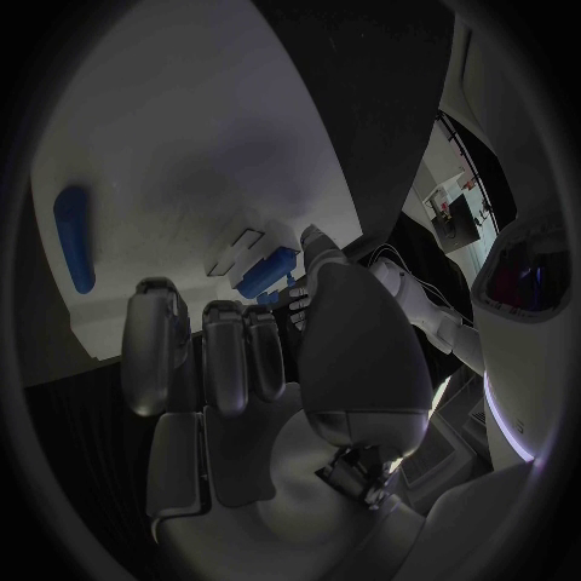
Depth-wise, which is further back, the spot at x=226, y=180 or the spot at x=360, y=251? The spot at x=360, y=251
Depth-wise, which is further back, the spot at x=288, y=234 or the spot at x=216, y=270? The spot at x=288, y=234
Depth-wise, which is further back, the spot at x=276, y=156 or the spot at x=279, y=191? The spot at x=279, y=191
